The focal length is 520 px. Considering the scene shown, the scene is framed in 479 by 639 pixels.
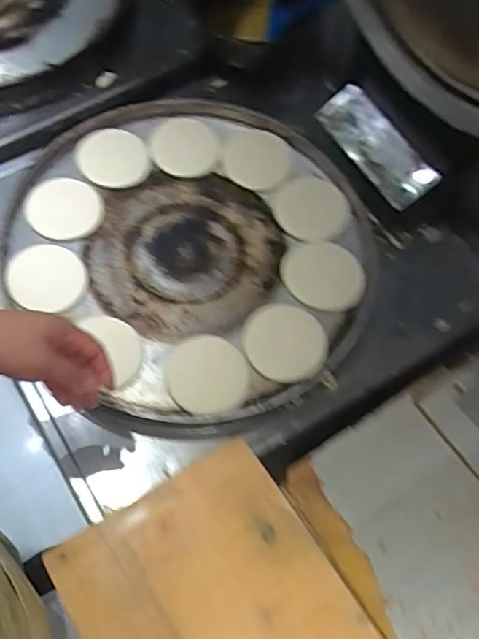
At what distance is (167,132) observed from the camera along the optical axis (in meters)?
0.833

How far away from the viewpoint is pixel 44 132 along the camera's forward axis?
2.790 ft

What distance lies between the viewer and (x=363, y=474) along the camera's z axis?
676 mm

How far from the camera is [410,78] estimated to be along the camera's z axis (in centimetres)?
75.5

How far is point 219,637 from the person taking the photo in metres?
0.555

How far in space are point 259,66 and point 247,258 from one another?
327 millimetres

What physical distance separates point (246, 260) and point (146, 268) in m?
0.143

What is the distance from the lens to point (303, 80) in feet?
3.006

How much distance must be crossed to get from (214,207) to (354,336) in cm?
27.7

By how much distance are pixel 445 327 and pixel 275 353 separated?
27.1cm

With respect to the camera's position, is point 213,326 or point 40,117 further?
point 40,117

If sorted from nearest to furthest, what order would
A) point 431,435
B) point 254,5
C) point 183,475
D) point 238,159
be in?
point 183,475 < point 431,435 < point 238,159 < point 254,5

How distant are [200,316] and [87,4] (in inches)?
23.77

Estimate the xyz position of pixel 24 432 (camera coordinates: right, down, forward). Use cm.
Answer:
(-56.3, 29.6, 127.8)

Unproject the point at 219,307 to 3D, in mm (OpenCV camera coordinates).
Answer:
(-31, -12, 739)

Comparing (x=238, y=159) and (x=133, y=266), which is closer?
(x=133, y=266)

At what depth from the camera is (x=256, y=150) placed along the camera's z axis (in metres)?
0.841

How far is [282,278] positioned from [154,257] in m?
0.185

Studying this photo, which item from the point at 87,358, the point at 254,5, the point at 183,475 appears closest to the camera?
the point at 87,358

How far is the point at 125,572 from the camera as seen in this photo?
0.574 m

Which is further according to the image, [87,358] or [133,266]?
[133,266]

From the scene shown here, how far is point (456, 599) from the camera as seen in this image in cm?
63.0

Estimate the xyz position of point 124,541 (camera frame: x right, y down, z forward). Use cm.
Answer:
(-13.9, 26.9, 59.1)
